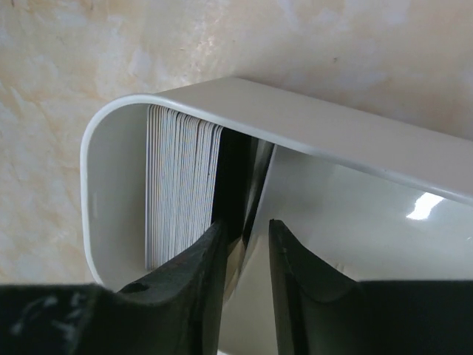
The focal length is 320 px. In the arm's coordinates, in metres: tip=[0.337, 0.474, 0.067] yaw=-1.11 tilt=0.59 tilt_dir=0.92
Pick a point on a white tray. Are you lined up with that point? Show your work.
White tray: pixel (329, 133)
Spot straight below the gripper: (270, 191)
Offset right in the picture ≈ 0.034 m
Offset up in the picture ≈ 0.048 m
Picture right, in the arm's axes = (cos(yaw), sin(yaw)) = (cos(-1.11), sin(-1.11)) = (0.445, -0.896)
Picture up, in the arm's axes = (-sin(yaw), cos(yaw)) = (0.896, 0.445)
Move = offset right × picture right + offset up × picture up = 0.034 × (0.445, -0.896) + 0.048 × (0.896, 0.445) = (0.058, -0.009) m
New position = tip + move = (0.337, 0.474) + (0.058, -0.009) = (0.395, 0.465) m
Distance to move = √(0.058² + (-0.009)²) = 0.059 m
Lined up (within 0.02 m)? 0.059 ≥ 0.02, so no
